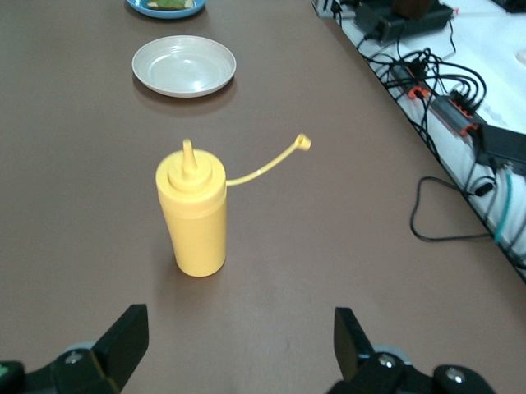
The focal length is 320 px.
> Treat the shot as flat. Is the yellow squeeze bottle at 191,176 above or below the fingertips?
above
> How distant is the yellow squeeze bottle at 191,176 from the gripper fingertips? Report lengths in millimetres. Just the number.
134
